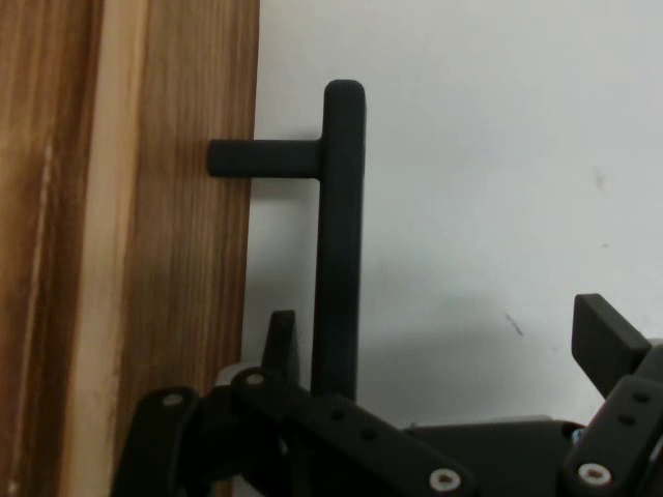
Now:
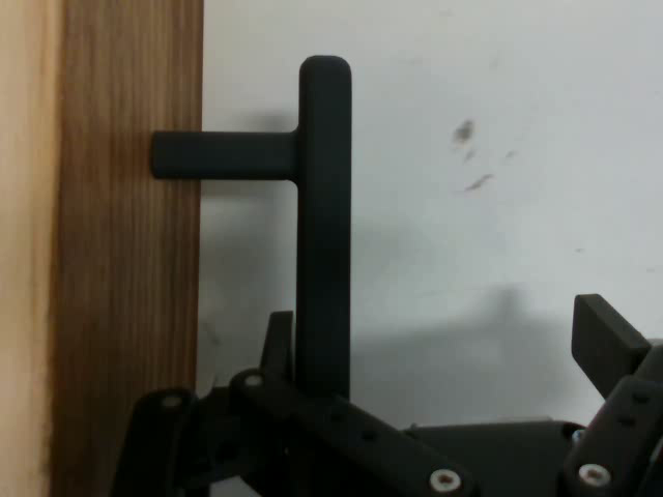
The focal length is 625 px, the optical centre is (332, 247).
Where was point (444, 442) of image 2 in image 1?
on the gripper
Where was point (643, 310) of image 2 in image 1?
out of view
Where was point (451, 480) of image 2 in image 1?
on the gripper
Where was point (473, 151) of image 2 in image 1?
out of view
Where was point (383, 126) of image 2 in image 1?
out of view
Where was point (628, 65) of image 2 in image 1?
out of view
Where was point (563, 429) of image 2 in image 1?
on the gripper
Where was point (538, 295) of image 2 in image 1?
out of view
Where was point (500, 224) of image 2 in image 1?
out of view
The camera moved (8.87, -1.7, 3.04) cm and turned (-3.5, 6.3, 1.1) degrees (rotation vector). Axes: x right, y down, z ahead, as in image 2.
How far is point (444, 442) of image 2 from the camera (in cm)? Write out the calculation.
In image 1: it moves with the camera, so can't triangulate
Estimated depth ≈ 11.3 cm
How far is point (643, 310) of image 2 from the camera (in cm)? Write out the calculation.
In image 1: out of view, so can't triangulate
Estimated depth ≈ 22.3 cm
